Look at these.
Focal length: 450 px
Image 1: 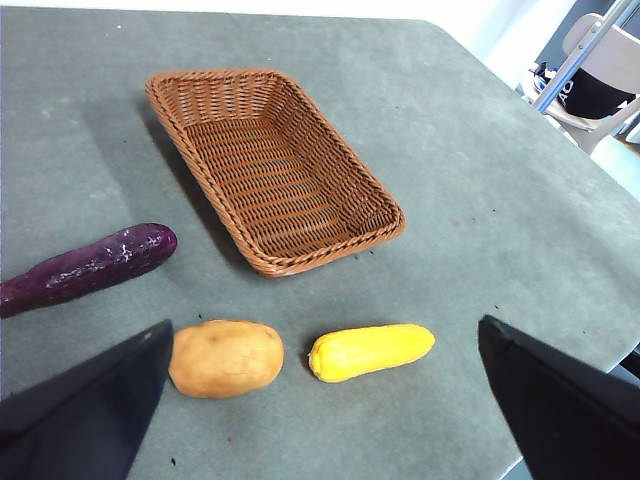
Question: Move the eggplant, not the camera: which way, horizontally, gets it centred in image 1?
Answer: right

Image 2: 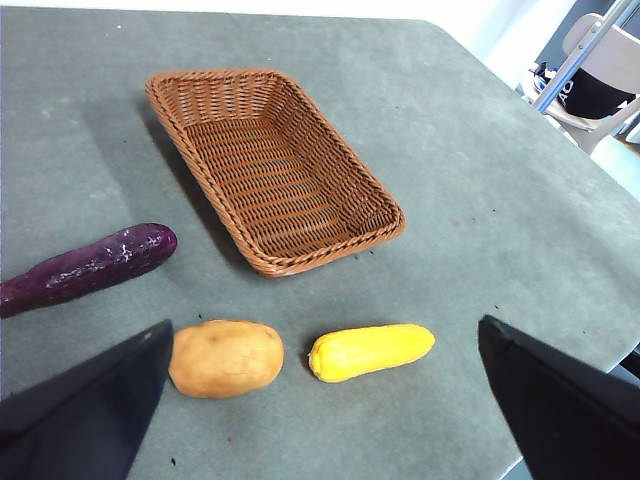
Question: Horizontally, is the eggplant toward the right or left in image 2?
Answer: left

